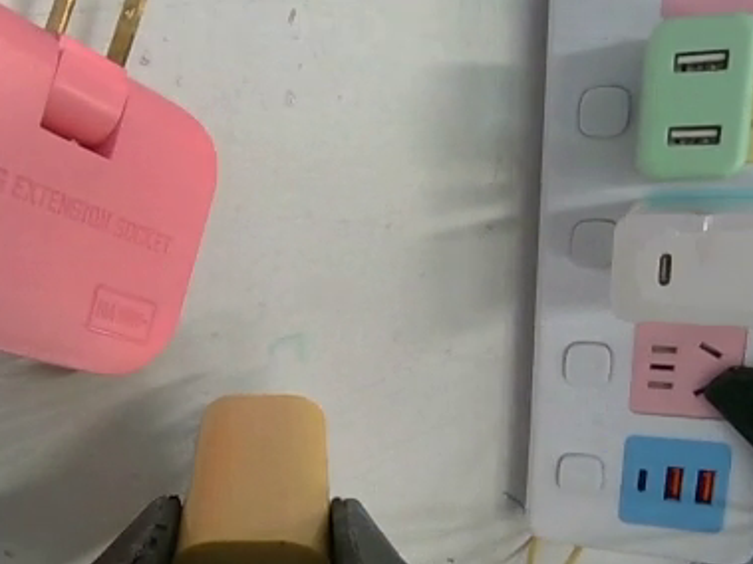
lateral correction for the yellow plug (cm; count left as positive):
+0.1
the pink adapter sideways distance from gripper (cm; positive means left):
+3.9
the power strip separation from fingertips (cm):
17.5
